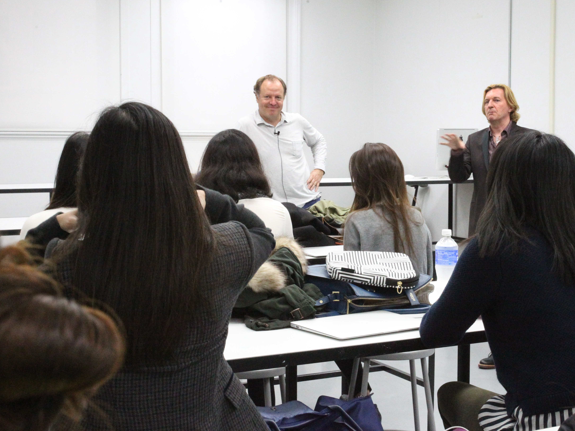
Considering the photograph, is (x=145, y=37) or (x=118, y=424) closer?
(x=118, y=424)

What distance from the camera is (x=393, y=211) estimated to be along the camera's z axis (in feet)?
8.16

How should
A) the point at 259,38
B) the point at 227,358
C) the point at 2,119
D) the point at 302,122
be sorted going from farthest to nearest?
1. the point at 259,38
2. the point at 2,119
3. the point at 302,122
4. the point at 227,358

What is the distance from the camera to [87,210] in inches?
44.1

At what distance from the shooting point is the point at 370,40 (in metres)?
8.05

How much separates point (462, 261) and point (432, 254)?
1179 mm

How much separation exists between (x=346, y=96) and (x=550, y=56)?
9.87ft

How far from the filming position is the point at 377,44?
8038mm

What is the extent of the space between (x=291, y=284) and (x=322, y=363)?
1.70 m

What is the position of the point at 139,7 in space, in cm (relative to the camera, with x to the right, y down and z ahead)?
(-162, -229, 662)

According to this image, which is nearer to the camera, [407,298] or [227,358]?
[227,358]

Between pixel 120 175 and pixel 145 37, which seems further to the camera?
pixel 145 37

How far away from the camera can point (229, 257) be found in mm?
1197

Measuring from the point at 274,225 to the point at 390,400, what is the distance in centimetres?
113

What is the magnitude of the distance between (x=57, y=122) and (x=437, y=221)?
438 cm

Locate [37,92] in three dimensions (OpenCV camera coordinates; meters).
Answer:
(-2.59, -1.27, 6.26)

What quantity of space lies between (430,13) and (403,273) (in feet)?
19.0

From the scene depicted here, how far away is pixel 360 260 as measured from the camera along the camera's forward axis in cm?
205

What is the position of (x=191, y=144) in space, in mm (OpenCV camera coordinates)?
(-1108, -822, 7005)

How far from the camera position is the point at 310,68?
7.66 m

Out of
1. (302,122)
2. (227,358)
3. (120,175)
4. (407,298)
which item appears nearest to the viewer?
(120,175)

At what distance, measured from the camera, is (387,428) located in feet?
8.81

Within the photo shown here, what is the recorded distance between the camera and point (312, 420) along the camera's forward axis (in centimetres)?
158
